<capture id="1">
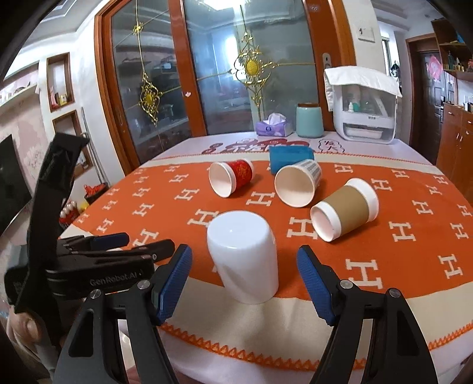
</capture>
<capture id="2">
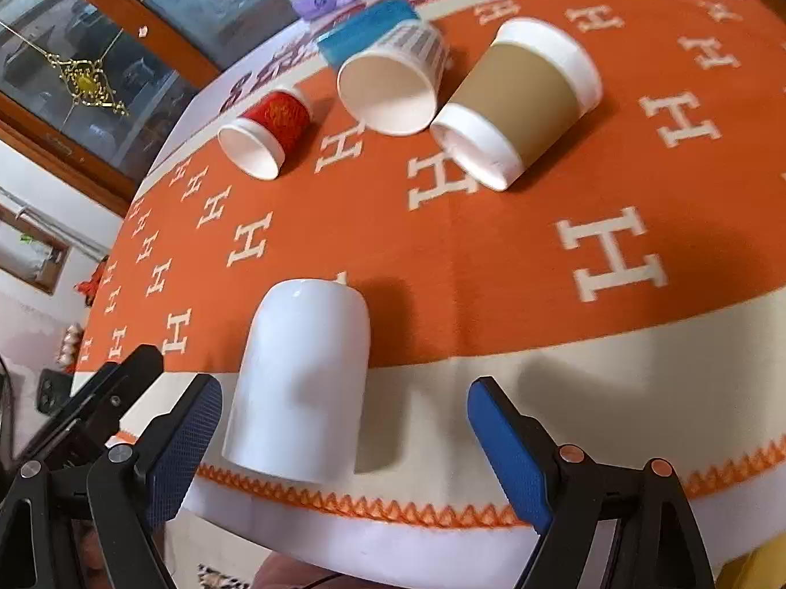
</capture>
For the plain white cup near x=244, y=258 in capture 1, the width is 5.7cm.
